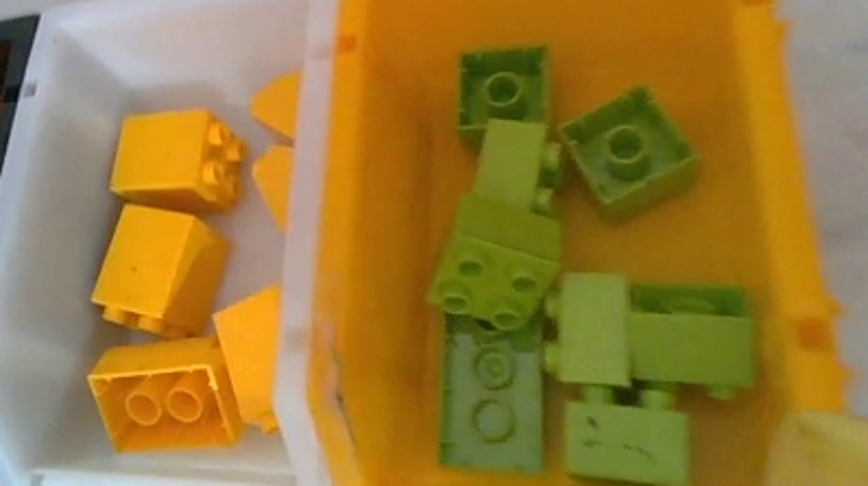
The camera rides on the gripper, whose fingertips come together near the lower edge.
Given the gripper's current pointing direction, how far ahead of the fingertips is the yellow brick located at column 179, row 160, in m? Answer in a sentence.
The forward distance from the fingertips along the tool axis to the yellow brick located at column 179, row 160 is 0.22 m.
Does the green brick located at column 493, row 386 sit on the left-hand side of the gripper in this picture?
no
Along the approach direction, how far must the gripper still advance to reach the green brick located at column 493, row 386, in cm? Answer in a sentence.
In the gripper's forward direction, the gap from the tips to the green brick located at column 493, row 386 measures 14 cm.
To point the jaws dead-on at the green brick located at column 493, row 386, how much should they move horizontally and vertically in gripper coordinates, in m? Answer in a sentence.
The alignment correction needed for the green brick located at column 493, row 386 in the tool frame is 0.05 m to the right and 0.11 m down.
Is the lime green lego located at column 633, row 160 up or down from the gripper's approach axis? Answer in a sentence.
In the gripper's frame, the vertical direction toward the lime green lego located at column 633, row 160 is down.
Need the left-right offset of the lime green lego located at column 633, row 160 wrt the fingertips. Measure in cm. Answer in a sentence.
For the fingers to line up with the lime green lego located at column 633, row 160, the hand should shift 10 cm to the right.
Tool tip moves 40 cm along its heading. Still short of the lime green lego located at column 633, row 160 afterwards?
no
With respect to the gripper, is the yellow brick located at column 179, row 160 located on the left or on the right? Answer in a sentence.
With the gripper as reference, the yellow brick located at column 179, row 160 sits to the left.
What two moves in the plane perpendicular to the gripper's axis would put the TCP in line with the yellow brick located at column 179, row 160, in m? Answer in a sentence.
In gripper coordinates, pointing the fingers straight at the yellow brick located at column 179, row 160 calls for a shift of 0.06 m to the left and 0.08 m down.
